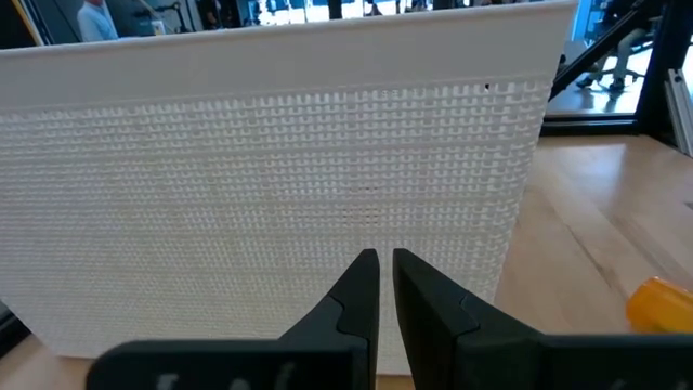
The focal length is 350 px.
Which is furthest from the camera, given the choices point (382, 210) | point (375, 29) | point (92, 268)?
point (92, 268)

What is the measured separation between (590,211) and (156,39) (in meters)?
0.45

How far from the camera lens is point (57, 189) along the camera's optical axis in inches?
6.75

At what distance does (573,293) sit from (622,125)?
45.3cm

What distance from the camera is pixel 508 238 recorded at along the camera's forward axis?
0.526ft

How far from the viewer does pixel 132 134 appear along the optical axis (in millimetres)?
151

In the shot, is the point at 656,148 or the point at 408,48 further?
the point at 656,148

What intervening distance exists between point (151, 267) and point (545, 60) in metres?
0.21

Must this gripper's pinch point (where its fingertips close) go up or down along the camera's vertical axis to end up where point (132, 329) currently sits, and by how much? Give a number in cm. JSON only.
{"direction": "down", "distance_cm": 6.8}

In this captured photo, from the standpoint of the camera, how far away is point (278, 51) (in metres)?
0.13

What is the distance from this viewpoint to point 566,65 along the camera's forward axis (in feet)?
1.96

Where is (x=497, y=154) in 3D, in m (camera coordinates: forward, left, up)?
(0.138, -0.058, 0.018)

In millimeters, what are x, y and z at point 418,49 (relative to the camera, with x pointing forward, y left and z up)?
(121, -24, 52)

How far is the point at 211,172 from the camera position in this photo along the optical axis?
0.16 m

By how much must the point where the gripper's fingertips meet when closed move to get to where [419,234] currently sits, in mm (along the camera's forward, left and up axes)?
(53, -22, 2)

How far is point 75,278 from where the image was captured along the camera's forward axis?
207mm

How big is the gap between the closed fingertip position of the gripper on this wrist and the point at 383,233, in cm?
5.6

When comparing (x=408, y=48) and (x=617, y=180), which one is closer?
(x=408, y=48)

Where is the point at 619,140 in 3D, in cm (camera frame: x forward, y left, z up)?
(57.6, -45.0, 9.7)

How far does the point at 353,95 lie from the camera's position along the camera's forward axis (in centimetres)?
13.2

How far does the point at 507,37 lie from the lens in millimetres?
115

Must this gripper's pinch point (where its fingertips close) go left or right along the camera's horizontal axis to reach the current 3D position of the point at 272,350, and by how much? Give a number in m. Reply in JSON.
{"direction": "left", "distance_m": 0.018}

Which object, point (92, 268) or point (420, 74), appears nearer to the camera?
point (420, 74)

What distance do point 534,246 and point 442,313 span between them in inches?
13.09

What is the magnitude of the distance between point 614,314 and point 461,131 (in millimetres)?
238

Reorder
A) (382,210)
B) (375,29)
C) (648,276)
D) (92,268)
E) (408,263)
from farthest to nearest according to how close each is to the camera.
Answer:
(648,276), (92,268), (382,210), (375,29), (408,263)

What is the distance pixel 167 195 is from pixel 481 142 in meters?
0.14
